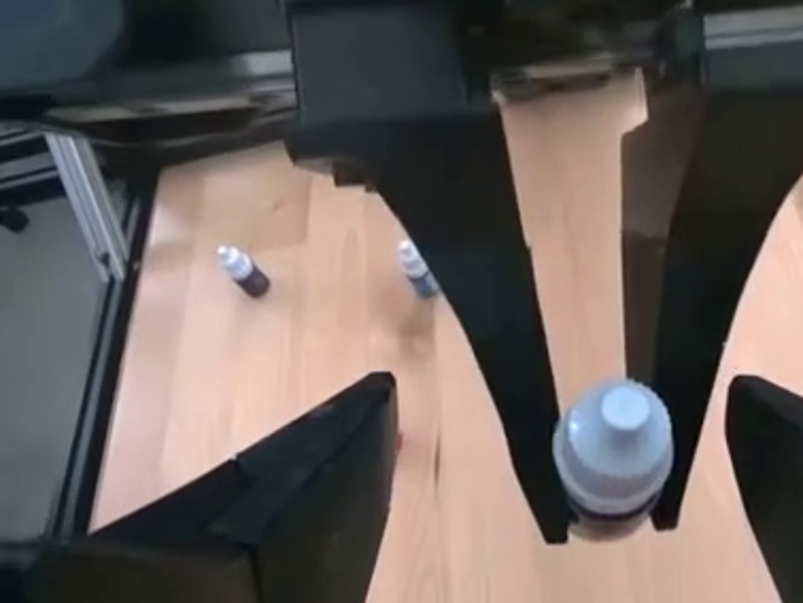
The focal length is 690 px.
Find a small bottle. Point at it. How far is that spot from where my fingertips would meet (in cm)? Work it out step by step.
Where the fingertips would meet: pixel (564, 426), depth: about 10.9 cm
Small bottle: pixel (236, 264), depth: about 46.4 cm
Ahead = object depth - fingertip depth = 46.4 - 10.9 = 35.5 cm
Right of the fingertips: about -18.6 cm
Down from the fingertips: about -4.9 cm
Total distance = sqrt(ahead^2 + right^2 + down^2) = sqrt(35.5^2 + (-18.6)^2 + (-4.9)^2) = 40.4 cm
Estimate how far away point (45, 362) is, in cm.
53.5
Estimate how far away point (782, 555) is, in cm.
9.0
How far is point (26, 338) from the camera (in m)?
0.551
